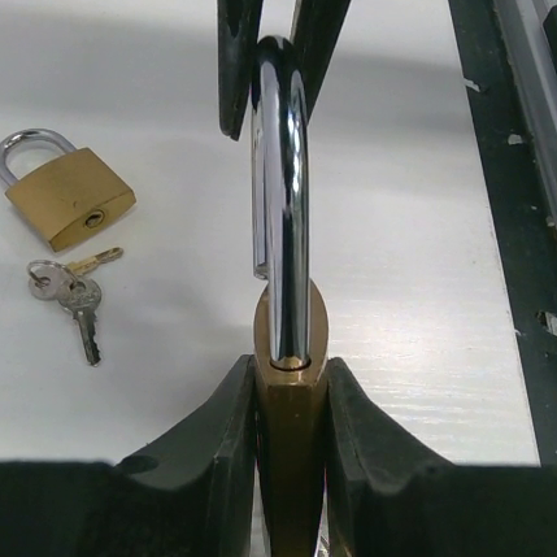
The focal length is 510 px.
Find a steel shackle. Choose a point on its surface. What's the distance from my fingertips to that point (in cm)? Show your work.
Where the fingertips would meet: pixel (291, 368), depth: about 14.9 cm
Steel shackle: pixel (279, 108), depth: about 9.1 cm
Ahead = object depth - fingertip depth = 9.1 - 14.9 = -5.8 cm
Right of the fingertips: about -0.1 cm
Down from the fingertips: about -5.4 cm
Straight-line distance = sqrt(ahead^2 + right^2 + down^2) = sqrt((-5.8)^2 + (-0.1)^2 + (-5.4)^2) = 7.9 cm
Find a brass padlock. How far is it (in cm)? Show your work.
Pixel: (72, 196)
Edge pixels: (22, 213), (91, 152)
Apparent size = sqrt((91 - 22)^2 + (213 - 152)^2) = 92 px
Actual size: about 3.6 cm
Depth = focal length * actual size / apparent size = 510 * 3.6 / 92 = 20.0 cm
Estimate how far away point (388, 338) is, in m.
0.188
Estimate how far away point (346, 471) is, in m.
0.070
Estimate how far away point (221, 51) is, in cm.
9.9
